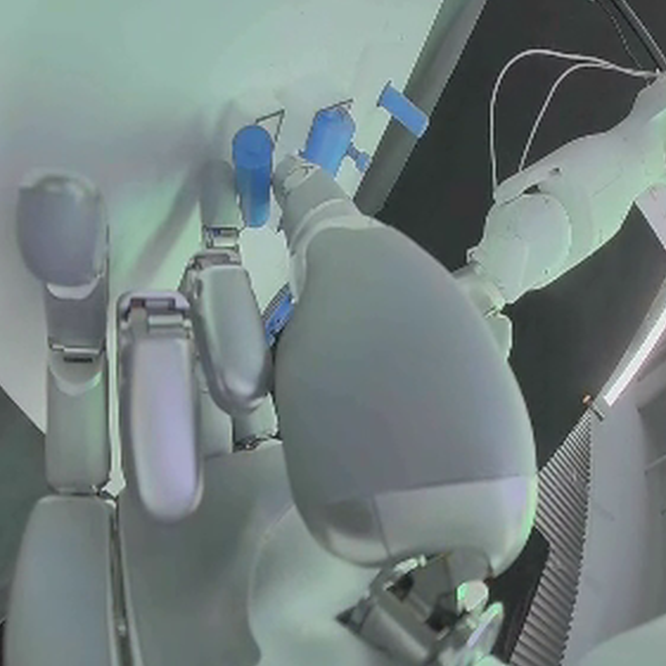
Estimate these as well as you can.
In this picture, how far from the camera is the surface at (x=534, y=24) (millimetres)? 476 millimetres
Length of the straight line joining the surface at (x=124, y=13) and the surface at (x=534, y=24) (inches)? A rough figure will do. 31 inches
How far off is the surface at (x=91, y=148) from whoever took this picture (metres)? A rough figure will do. 0.06 metres
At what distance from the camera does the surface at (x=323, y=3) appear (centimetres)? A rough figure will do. 11 centimetres
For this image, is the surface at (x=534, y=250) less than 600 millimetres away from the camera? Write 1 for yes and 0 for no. 1
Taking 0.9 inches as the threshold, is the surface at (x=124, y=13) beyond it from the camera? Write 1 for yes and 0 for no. 1
